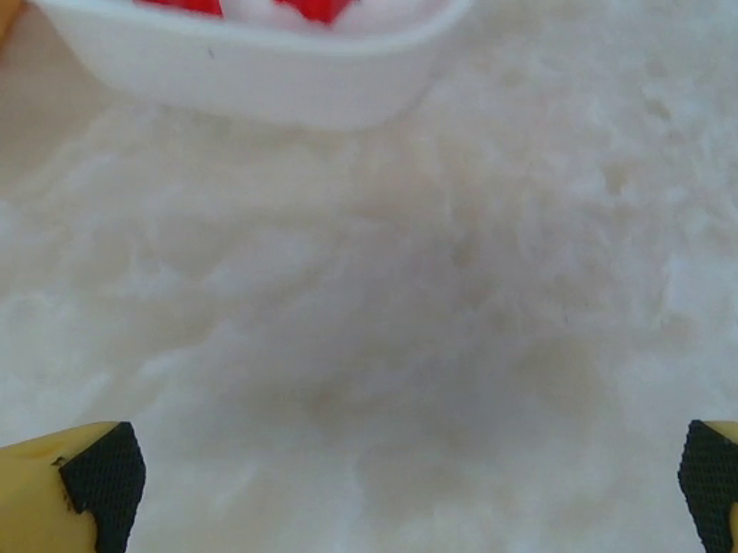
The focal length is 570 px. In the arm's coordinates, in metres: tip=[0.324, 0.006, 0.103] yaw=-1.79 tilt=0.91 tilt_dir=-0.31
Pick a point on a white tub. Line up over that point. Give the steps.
White tub: pixel (283, 75)
Where the gripper would land: (379, 479)
Error right in the picture ≈ -0.037 m
Error up in the picture ≈ 0.118 m
Picture right, in the arm's axes = (cos(yaw), sin(yaw)) = (cos(-1.79), sin(-1.79)) = (-0.217, -0.976)
Picture up, in the arm's axes = (-sin(yaw), cos(yaw)) = (0.976, -0.217)
Move = error right × picture right + error up × picture up = -0.037 × (-0.217, -0.976) + 0.118 × (0.976, -0.217) = (0.123, 0.011) m
Target = tip + move = (0.324, 0.006) + (0.123, 0.011) = (0.447, 0.017) m
Distance to move = √(0.123² + 0.011²) = 0.123 m
Already lined up (within 0.02 m)? 0.123 ≥ 0.02, so no
